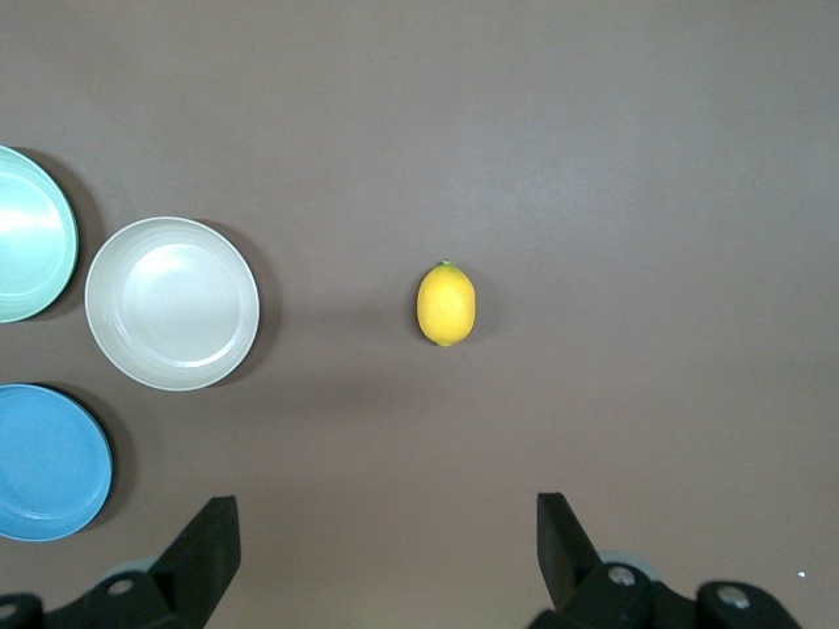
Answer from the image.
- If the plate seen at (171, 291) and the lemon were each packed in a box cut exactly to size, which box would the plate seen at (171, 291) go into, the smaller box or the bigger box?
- the bigger box
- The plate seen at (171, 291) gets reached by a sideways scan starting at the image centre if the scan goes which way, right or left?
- left
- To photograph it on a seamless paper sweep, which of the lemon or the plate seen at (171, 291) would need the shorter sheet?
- the lemon
